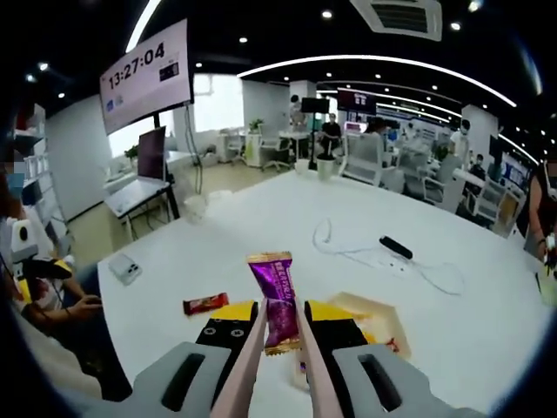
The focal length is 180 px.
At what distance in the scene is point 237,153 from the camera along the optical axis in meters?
4.490

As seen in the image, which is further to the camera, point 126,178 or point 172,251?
point 126,178

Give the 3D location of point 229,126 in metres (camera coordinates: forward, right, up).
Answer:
(4.785, -1.526, 2.600)

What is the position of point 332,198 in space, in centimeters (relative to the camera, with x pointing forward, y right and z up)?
(76.9, 22.0, 7.6)

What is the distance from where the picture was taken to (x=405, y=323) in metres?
0.262

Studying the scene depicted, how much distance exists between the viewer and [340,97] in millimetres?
2172

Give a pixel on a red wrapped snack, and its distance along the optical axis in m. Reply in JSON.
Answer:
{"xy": [205, 303], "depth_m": 0.315}

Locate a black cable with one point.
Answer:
[396, 247]

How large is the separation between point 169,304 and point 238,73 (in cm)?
596.9

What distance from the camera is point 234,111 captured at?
4.728 metres

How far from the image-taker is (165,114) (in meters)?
3.328

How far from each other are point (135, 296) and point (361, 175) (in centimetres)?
205.0

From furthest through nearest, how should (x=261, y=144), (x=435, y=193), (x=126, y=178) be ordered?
(x=261, y=144), (x=435, y=193), (x=126, y=178)

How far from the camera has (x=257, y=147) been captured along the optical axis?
12.182ft

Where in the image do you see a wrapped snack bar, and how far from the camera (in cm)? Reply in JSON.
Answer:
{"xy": [274, 300], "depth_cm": 12.1}

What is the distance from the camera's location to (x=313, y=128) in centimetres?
349.9

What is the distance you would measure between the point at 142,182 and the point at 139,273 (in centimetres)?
55.4

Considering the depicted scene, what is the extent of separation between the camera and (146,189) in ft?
2.057

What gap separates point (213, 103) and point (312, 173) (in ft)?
15.473

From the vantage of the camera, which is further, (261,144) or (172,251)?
(261,144)
